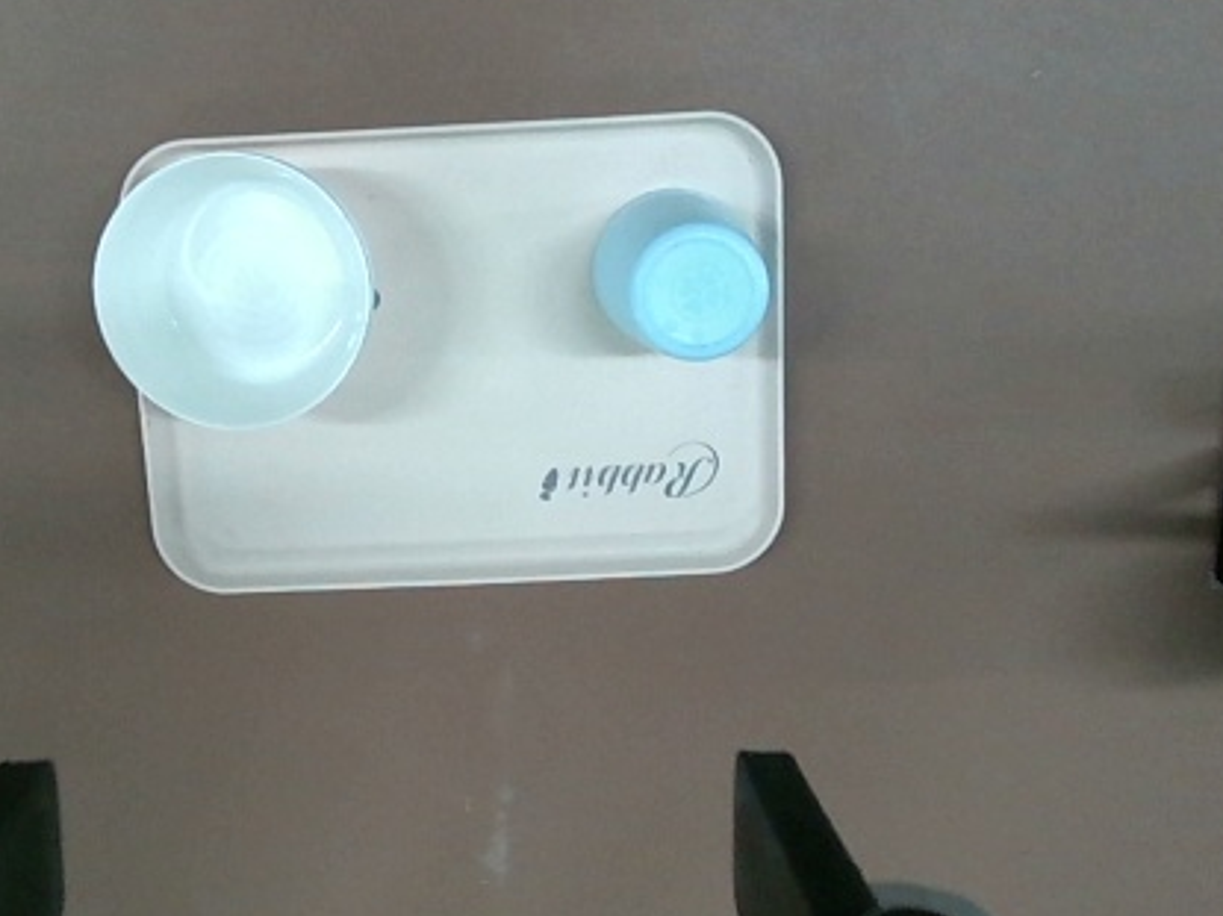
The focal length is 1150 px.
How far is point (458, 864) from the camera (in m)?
0.60
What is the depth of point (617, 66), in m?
0.53
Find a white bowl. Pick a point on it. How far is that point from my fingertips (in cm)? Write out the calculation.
Where the fingertips would meet: pixel (403, 777), depth ≈ 16.4 cm
White bowl: pixel (225, 290), depth ≈ 53.1 cm
Ahead = object depth − fingertip depth = 53.1 − 16.4 = 36.7 cm
Right of the fingertips ≈ -10.6 cm
Down from the fingertips ≈ -8.8 cm
Straight-line distance = √(ahead² + right² + down²) = √(36.7² + (-10.6)² + (-8.8)²) = 39.2 cm
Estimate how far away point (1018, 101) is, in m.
0.53
